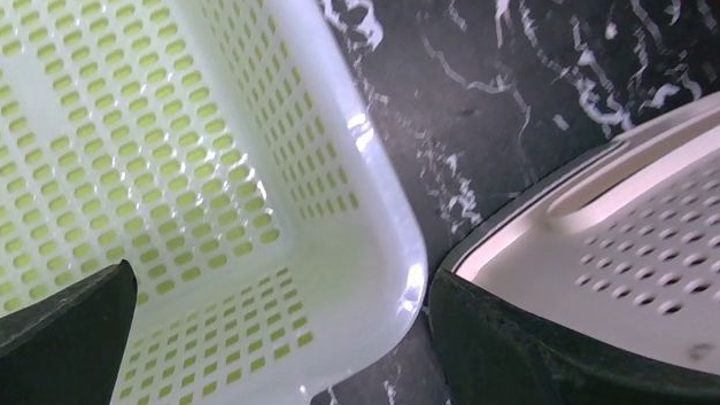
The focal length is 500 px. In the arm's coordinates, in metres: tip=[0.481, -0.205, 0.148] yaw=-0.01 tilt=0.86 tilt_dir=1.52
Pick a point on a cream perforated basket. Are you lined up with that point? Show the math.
Cream perforated basket: at (86, 109)
Spot straight below the gripper: (273, 245)
Error right in the picture ≈ -0.100 m
Error up in the picture ≈ 0.073 m
Picture right, in the arm's axes = (cos(yaw), sin(yaw)) = (cos(-0.01), sin(-0.01)) = (1.000, -0.010)
Picture up, in the arm's axes = (-sin(yaw), cos(yaw)) = (0.010, 1.000)
Move = error right × picture right + error up × picture up = -0.100 × (1.000, -0.010) + 0.073 × (0.010, 1.000) = (-0.099, 0.074) m
Goal = tip + move = (0.481, -0.205) + (-0.099, 0.074) = (0.382, -0.131) m
Length of the move = √((-0.099)² + 0.074²) = 0.124 m
Lined up (within 0.02 m)? 0.124 ≥ 0.02, so no
